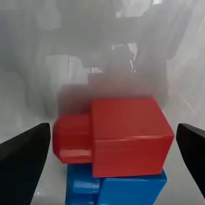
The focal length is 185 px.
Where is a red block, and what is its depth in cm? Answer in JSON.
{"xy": [129, 136], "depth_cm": 9.0}
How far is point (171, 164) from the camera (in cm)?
15.4
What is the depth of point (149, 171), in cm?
10.4
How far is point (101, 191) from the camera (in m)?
0.12
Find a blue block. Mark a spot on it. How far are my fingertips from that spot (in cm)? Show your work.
Where the fingertips would meet: pixel (113, 134), depth ≈ 10.9 cm
Blue block: pixel (117, 185), depth ≈ 11.2 cm
Forward = object depth - fingertip depth = 11.2 - 10.9 = 0.3 cm
Right of the fingertips ≈ 0.3 cm
Down from the fingertips ≈ 3.1 cm
Distance = √(forward² + right² + down²) = √(0.3² + 0.3² + 3.1²) = 3.1 cm
